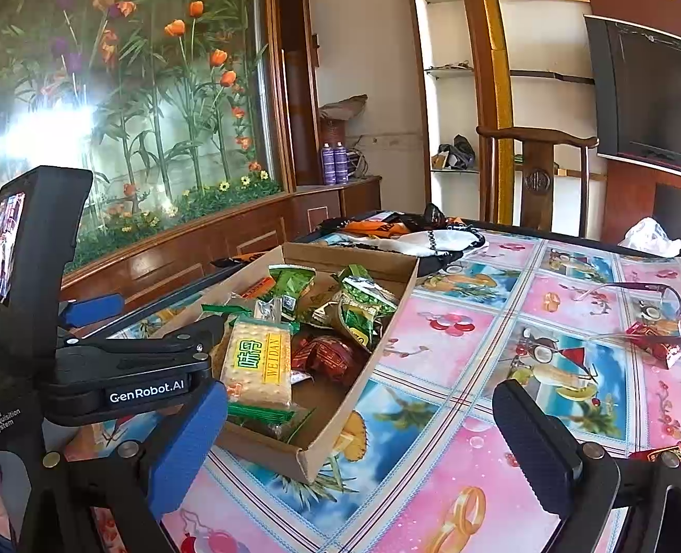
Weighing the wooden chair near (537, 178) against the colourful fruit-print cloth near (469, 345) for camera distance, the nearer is the colourful fruit-print cloth.
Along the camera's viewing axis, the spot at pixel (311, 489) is 6.4 inches out.
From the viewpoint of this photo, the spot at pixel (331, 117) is 62.9 inches away.
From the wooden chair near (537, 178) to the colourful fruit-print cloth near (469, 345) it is 38.4 inches.
